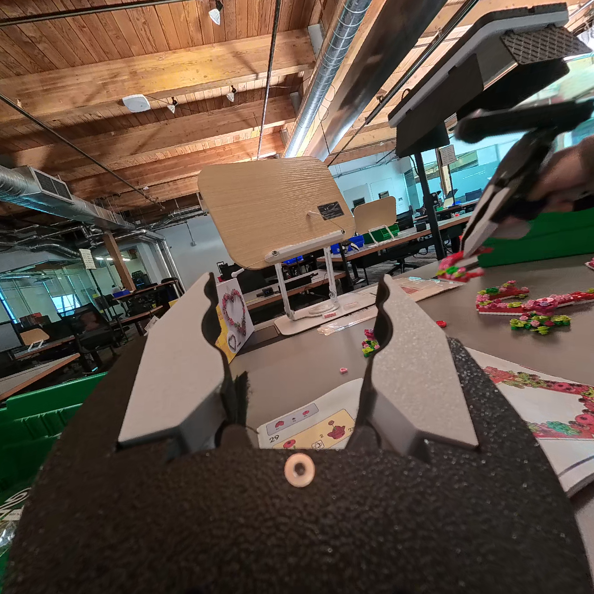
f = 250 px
Of point (65, 12) and point (373, 12), the one farther from the camera is point (373, 12).
Between point (30, 0) and point (438, 28), the greater distance from the camera belongs to point (438, 28).
Relative to the camera, point (88, 335) sits at a depth of 11.3 feet.
